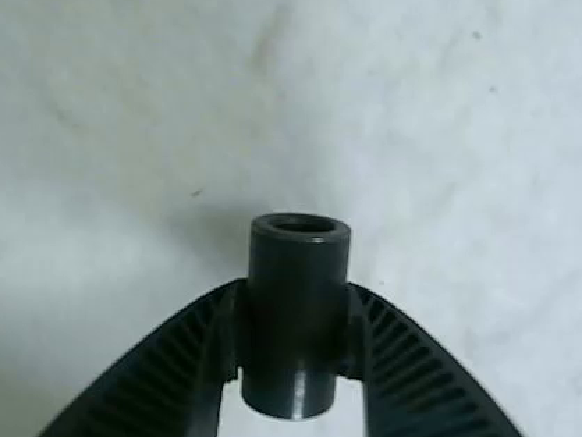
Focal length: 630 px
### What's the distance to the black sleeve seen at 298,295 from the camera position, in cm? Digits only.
11.7

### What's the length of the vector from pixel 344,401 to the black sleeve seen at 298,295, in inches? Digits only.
2.0

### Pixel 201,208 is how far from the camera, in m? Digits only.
0.139

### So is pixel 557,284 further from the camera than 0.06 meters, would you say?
Yes

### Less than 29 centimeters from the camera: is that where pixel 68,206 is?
Yes

